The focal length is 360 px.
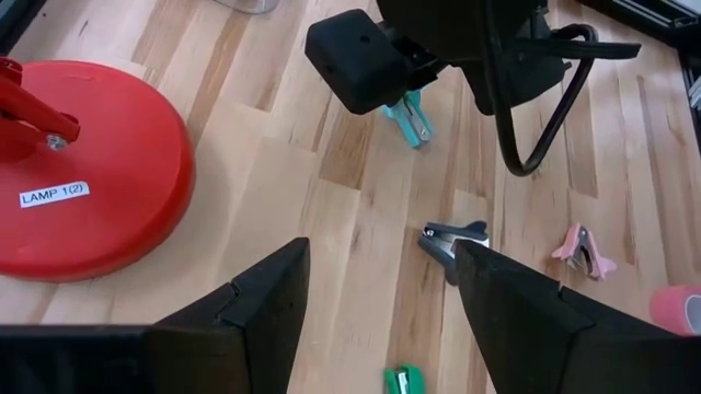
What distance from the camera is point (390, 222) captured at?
0.302 m

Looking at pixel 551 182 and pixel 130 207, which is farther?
pixel 551 182

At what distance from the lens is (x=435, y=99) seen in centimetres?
36.1

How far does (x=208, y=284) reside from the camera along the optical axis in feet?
0.804

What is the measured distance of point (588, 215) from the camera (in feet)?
1.229

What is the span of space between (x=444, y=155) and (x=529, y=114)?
13.4 cm

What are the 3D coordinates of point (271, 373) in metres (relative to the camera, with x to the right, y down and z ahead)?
(-0.017, 0.035, 0.072)

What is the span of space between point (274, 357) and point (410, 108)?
0.285 meters

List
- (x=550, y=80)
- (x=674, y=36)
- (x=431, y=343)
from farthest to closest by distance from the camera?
(x=674, y=36) > (x=431, y=343) > (x=550, y=80)

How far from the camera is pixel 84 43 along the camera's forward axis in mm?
270

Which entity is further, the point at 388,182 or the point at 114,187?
the point at 388,182

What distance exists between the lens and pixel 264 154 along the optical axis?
11.29 inches

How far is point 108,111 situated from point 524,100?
0.265m

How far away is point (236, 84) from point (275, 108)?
3.8 centimetres

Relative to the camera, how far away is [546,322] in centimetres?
6.5

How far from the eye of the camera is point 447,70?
0.378m

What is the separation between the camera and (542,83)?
205mm

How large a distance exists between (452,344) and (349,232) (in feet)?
0.401

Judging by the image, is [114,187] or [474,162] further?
[474,162]

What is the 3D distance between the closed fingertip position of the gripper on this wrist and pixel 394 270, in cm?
18.6

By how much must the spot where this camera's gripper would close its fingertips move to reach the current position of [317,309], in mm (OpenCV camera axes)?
(-36, 61, 152)

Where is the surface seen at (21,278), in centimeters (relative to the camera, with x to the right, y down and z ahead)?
(-19.3, 4.6, 20.5)

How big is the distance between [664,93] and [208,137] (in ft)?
1.965

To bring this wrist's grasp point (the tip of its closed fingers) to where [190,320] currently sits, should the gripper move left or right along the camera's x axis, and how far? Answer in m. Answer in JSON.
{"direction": "left", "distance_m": 0.038}

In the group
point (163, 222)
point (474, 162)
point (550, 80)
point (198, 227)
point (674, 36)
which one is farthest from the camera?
point (674, 36)

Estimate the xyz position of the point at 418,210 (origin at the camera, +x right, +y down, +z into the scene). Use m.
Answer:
(0.058, 0.009, 0.313)

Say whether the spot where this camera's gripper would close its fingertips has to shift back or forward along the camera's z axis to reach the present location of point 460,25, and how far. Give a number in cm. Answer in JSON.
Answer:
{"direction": "forward", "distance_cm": 2.9}
